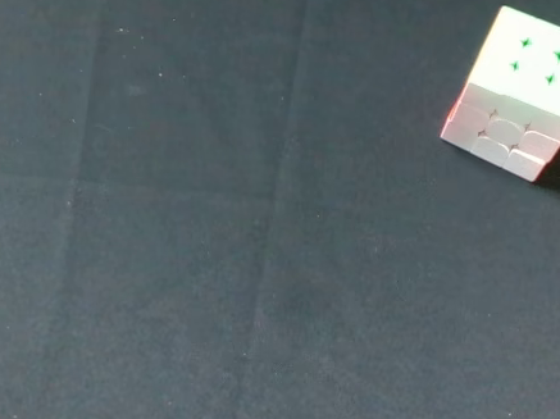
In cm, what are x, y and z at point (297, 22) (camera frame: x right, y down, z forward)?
(1.1, -11.0, 45.9)

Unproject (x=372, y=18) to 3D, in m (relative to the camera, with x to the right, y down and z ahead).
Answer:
(0.055, -0.114, 0.466)

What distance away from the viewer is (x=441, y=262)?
387 millimetres

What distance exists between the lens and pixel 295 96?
0.431 m

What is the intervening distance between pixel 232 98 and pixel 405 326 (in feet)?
0.509

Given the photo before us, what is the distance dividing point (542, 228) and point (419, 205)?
63mm

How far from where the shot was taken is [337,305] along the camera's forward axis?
1.216 ft

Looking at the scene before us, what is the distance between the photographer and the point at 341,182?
40.5cm

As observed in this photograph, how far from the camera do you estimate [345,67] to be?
44.4cm

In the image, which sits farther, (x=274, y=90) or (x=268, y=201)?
(x=274, y=90)

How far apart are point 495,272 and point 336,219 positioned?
8.2 centimetres

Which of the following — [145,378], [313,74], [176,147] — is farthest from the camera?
[313,74]

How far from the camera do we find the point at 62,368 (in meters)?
0.345

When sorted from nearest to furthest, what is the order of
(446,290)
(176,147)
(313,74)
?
(446,290)
(176,147)
(313,74)

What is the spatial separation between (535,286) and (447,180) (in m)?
0.070

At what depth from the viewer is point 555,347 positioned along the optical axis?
1.214 feet

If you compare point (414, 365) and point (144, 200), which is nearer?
point (414, 365)

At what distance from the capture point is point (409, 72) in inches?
17.60

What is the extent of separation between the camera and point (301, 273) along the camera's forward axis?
1.238 feet

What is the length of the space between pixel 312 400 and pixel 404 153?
0.145 meters

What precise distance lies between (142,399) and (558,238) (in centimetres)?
21.9

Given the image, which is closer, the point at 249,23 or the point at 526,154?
the point at 526,154

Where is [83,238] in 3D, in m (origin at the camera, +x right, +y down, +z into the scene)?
(-0.095, 0.014, 0.376)
